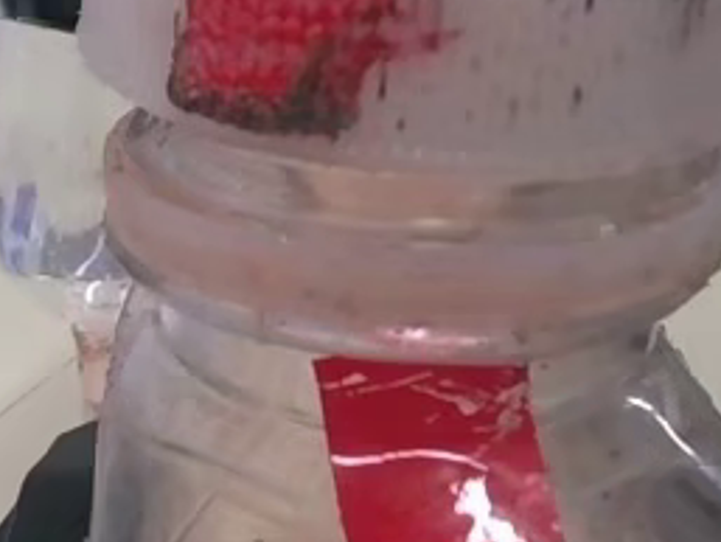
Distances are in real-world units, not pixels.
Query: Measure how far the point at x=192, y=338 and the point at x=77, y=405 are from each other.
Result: 34.9 centimeters
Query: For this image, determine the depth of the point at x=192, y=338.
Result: 6.4 centimeters
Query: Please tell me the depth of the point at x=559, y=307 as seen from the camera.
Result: 6.1 centimeters
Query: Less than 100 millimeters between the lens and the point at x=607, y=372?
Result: yes
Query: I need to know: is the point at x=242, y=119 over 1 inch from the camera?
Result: yes
